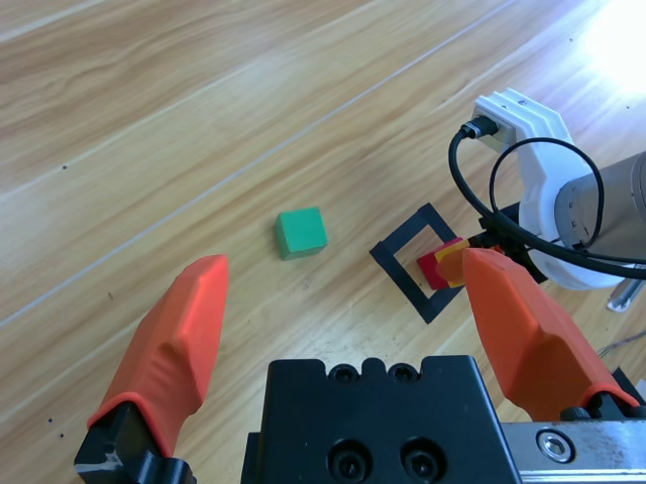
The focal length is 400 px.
> Camera distance of the point at (407, 189)?
a: 471 millimetres
b: 895 millimetres
a
> How much is the distance from the point at (190, 225) to the point at (338, 225)?
a: 309 millimetres
b: 612 millimetres
c: 156 millimetres
c
> please estimate depth for the point at (432, 231)
a: 466 millimetres
b: 1005 millimetres
c: 216 millimetres
a
> From the camera's point of view, is the point at (190, 225) more than 1000 millimetres away?
a: Yes
b: No
b
> How far is the point at (407, 189) from the point at (401, 348)?
a: 122 millimetres
b: 277 millimetres
c: 417 millimetres
d: 184 millimetres
d
> what's the real distance the point at (380, 148) to the point at (432, 231)
a: 117 millimetres
b: 563 millimetres
c: 53 millimetres
d: 256 millimetres
a
> Range to the point at (401, 348)?
a: 421 millimetres
b: 3680 millimetres
c: 867 millimetres
d: 1787 millimetres
a
> What is the depth value of the point at (336, 151)?
a: 125 millimetres
b: 240 millimetres
c: 65 millimetres
d: 460 millimetres
d
